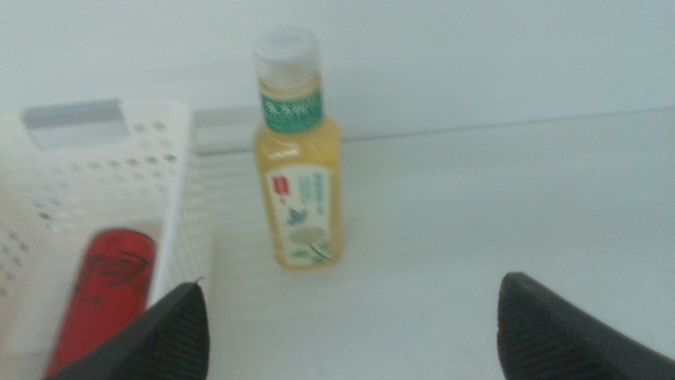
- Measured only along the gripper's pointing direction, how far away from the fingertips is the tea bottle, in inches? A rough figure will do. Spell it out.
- Eight inches.
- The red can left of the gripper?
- Yes.
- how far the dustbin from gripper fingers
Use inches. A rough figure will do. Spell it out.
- Twelve inches.
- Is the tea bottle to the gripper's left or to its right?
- Left.
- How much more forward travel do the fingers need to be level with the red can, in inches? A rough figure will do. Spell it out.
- Seven inches.
